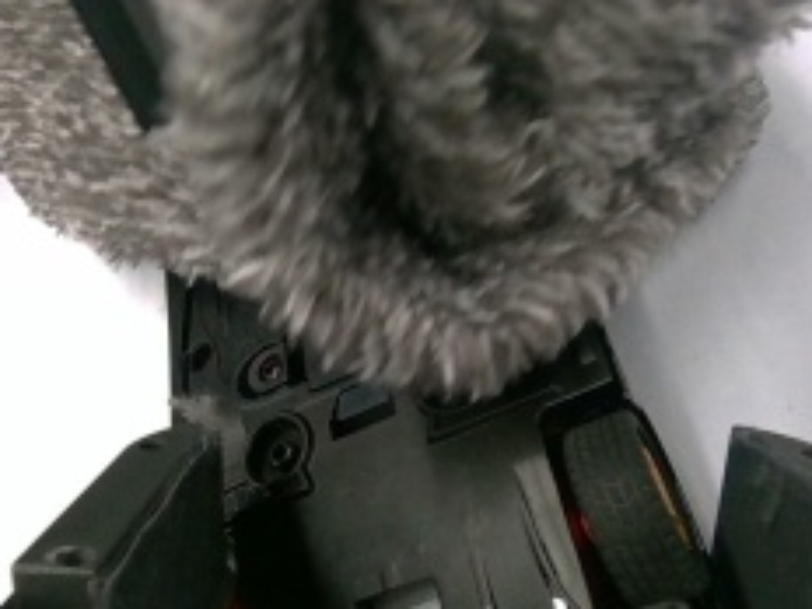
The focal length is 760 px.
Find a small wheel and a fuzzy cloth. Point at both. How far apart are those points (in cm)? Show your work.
Small wheel: at (656, 565), depth: about 8.3 cm
Fuzzy cloth: at (428, 166), depth: about 7.2 cm
Offset across the image: about 4.7 cm
Depth offset = 8.3 - 7.2 = 1.1 cm
Total distance = sqrt(offset across the image^2 + depth offset^2) = sqrt(4.7^2 + 1.1^2) = 4.8 cm
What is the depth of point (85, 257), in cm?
18.5
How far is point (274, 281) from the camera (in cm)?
6.6
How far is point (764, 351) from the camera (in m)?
0.120
